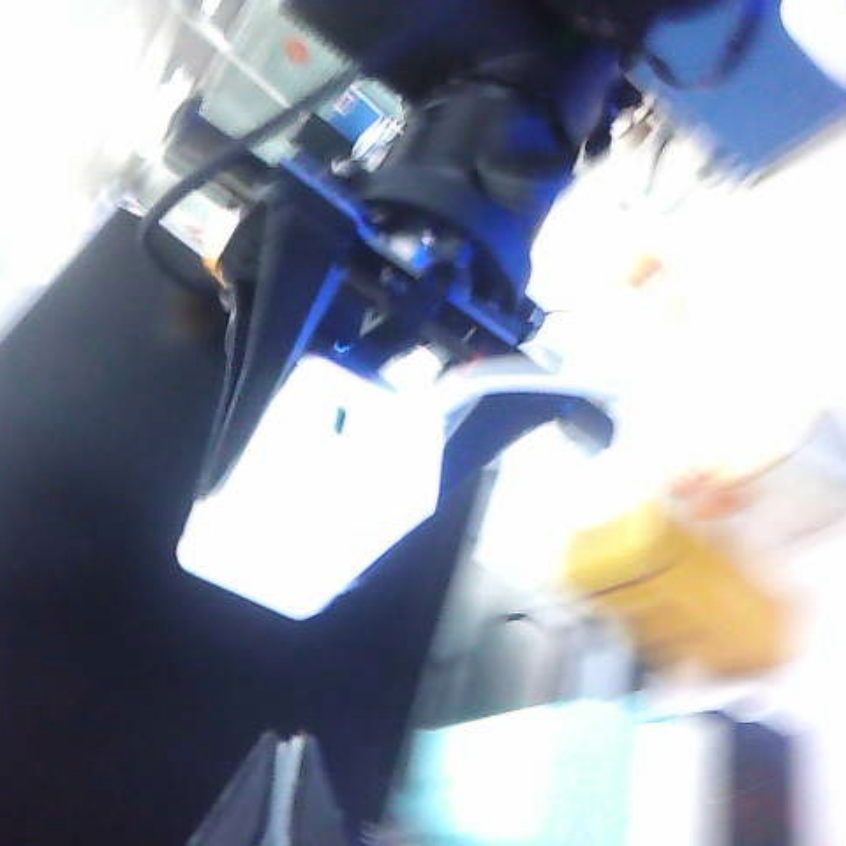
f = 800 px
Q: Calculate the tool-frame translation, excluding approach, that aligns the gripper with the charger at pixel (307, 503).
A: Left 0.7 cm and down 3.7 cm.
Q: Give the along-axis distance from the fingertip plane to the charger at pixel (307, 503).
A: 10.3 cm.
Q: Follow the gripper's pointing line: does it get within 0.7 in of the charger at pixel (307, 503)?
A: No.
